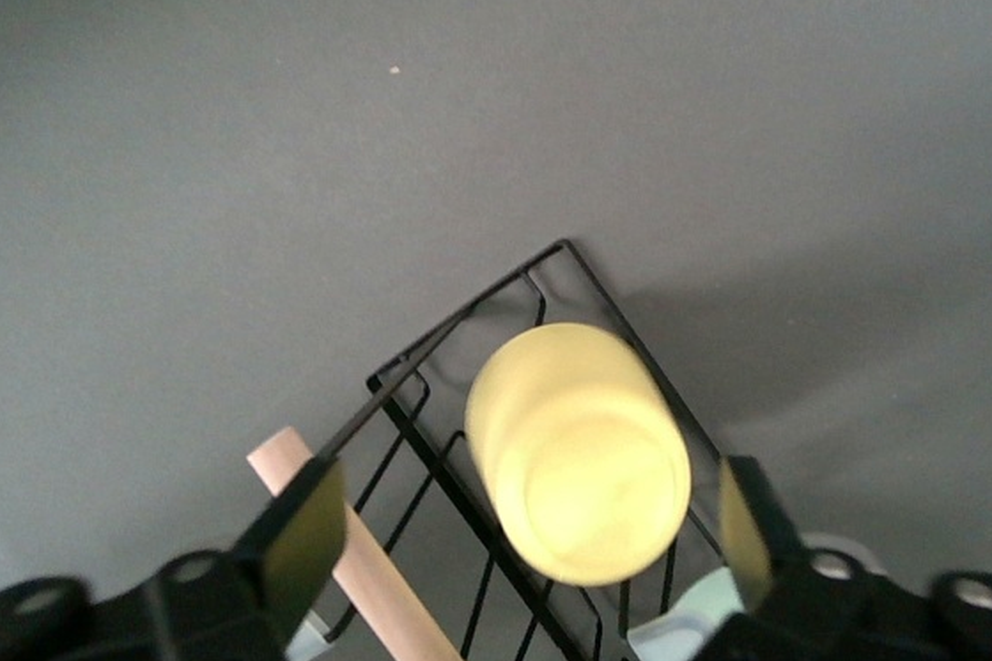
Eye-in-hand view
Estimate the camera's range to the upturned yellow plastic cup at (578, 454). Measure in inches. 7.7
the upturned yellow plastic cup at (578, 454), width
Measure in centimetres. 6.3
